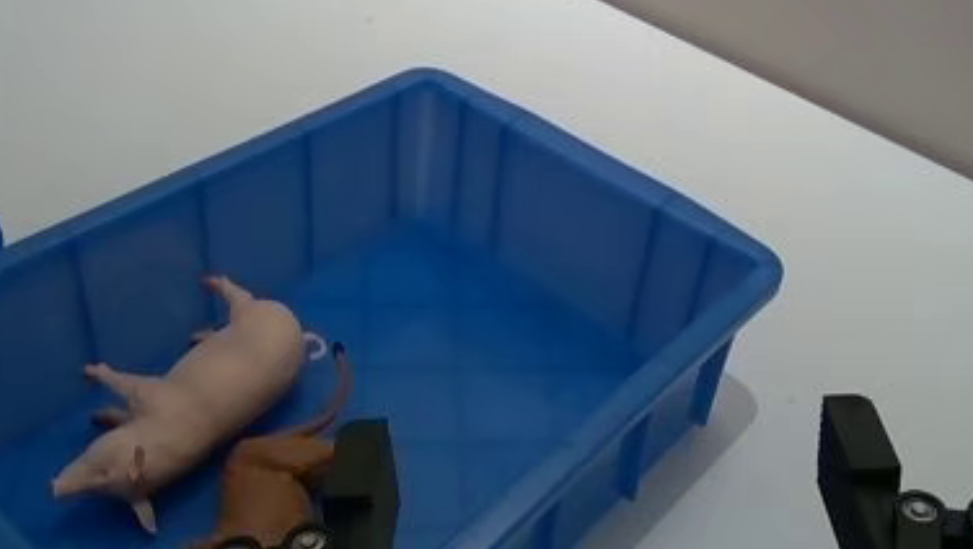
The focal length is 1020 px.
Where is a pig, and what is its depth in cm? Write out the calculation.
Pixel: (239, 369)
Endpoints: (79, 493), (261, 301)
Apparent span = √((261 − 79)² + (493 − 301)²) = 265 px
Actual span ≈ 8.3 cm
Distance from the camera = focal length × actual span / apparent span = 1020 × 8.3 / 265 = 31.9 cm
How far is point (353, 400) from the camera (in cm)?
37.0
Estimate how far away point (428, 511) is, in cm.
33.7
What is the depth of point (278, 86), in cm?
54.0
